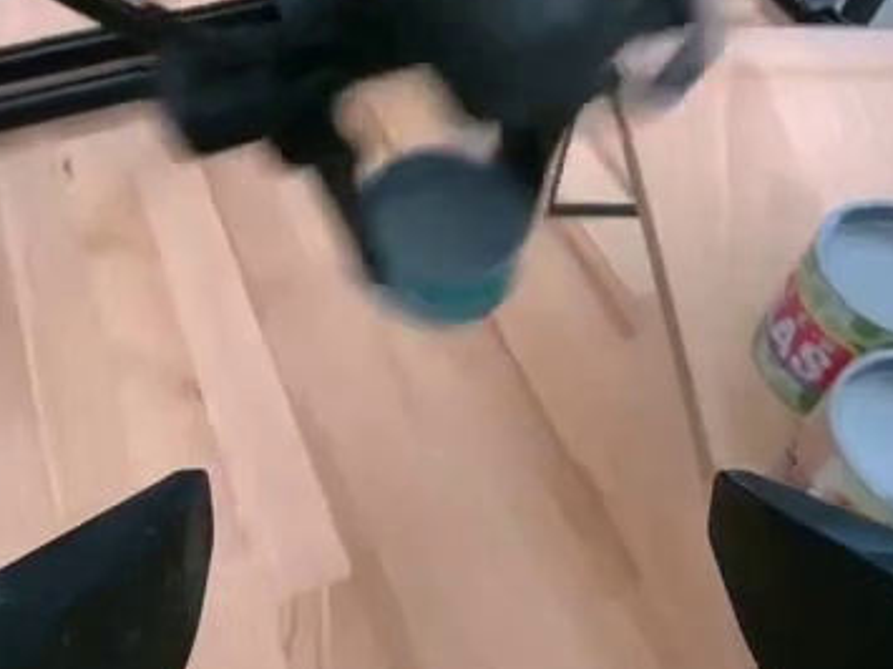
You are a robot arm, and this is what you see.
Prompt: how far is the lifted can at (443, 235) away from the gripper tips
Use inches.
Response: 8.2 inches.

